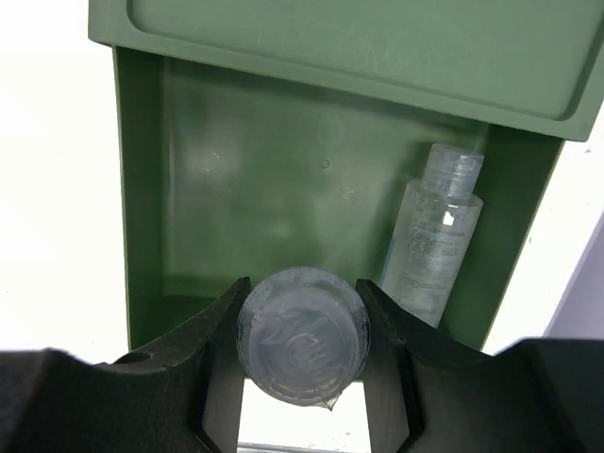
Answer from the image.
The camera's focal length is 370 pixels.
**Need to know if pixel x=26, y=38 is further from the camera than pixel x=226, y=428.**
yes

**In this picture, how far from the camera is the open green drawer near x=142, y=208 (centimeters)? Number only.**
17.4

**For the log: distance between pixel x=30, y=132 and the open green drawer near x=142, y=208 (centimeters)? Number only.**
23.1

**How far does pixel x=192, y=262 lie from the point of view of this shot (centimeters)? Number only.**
22.3

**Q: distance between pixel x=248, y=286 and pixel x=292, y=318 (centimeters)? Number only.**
3.7

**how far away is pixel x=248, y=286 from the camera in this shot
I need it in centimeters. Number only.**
13.9

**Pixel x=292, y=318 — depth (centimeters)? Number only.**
10.6

